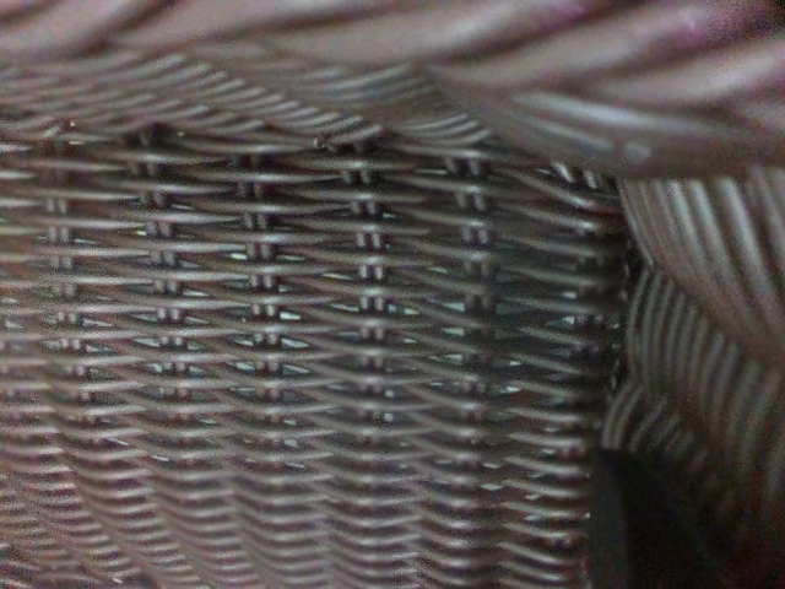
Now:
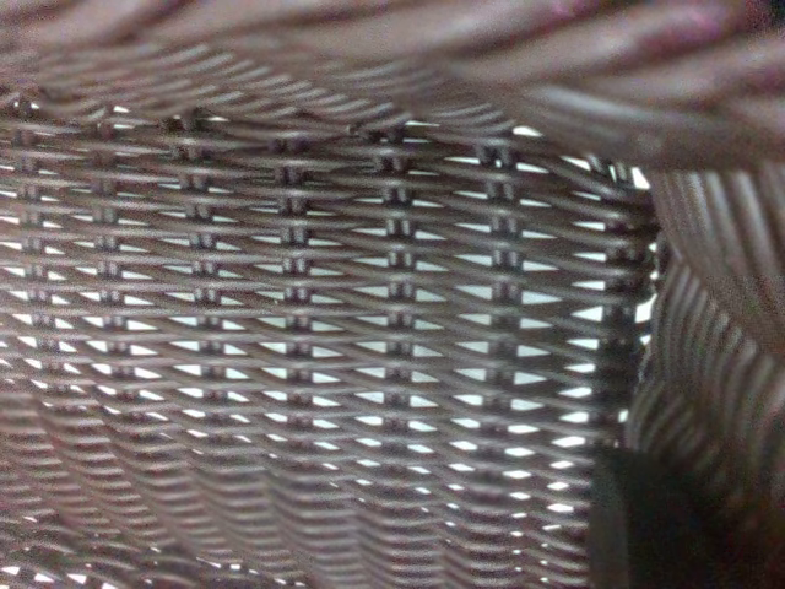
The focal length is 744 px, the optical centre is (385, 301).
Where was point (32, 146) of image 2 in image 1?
out of view
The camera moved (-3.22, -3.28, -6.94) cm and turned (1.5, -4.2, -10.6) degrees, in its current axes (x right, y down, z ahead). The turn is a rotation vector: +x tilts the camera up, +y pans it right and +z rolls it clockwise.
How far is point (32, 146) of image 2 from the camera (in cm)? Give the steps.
Match in image 1: out of view, so can't triangulate
Depth ≈ 17.5 cm
